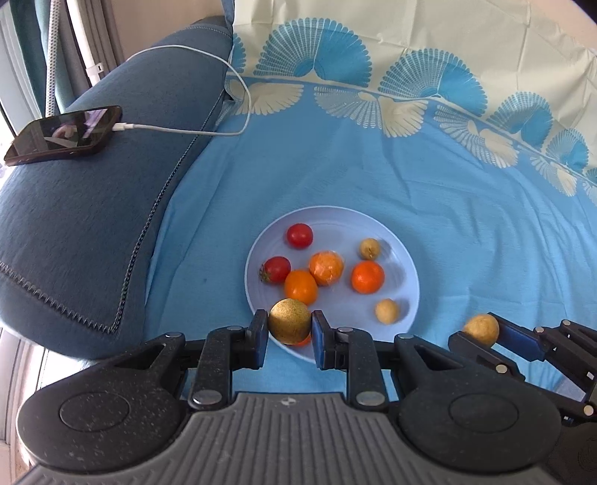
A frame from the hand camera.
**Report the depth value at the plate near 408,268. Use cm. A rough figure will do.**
It's 31 cm away.

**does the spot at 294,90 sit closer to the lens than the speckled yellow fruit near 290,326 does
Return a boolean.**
false

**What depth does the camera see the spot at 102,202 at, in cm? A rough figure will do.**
I'd estimate 22 cm.

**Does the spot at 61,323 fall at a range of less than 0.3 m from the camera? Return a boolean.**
true

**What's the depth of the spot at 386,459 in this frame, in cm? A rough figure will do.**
Close to 4 cm.

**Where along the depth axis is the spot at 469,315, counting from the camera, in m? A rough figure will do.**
That's 0.29 m.

